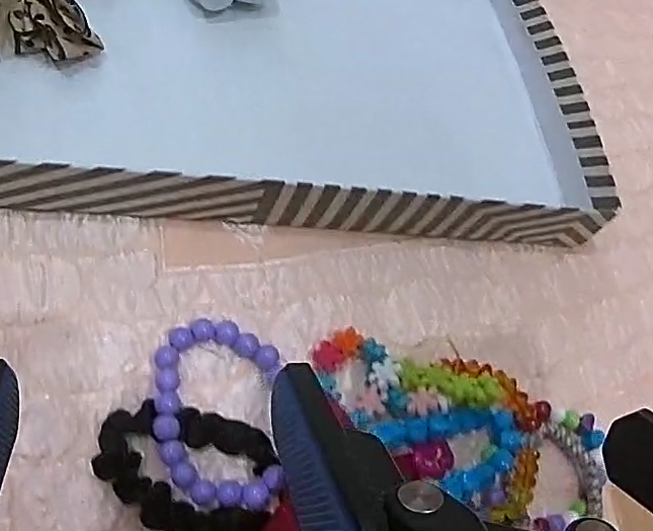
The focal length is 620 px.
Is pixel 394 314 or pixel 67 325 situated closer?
pixel 67 325

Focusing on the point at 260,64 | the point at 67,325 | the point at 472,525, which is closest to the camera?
the point at 472,525

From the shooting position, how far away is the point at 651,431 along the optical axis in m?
0.13

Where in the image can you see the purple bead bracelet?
(209, 409)

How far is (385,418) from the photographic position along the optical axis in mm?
238

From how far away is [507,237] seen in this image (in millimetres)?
295

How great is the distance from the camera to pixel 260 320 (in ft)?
0.81

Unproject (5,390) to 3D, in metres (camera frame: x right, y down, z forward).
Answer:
(-0.057, 0.024, 0.101)

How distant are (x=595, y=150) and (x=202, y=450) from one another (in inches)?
9.47

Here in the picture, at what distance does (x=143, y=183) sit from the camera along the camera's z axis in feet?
0.73

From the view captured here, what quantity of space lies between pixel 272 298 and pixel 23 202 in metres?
0.11

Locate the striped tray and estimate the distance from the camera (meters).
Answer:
(252, 202), 0.242 meters

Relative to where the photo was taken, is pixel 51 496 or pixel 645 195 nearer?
pixel 51 496

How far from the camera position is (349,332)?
9.77 inches

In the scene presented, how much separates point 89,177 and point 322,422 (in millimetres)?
151

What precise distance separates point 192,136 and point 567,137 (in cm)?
20.3

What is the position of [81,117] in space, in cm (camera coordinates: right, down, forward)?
(-10.8, -6.7, 26.0)

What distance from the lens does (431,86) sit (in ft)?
1.09

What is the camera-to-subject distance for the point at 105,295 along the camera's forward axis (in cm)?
23.0
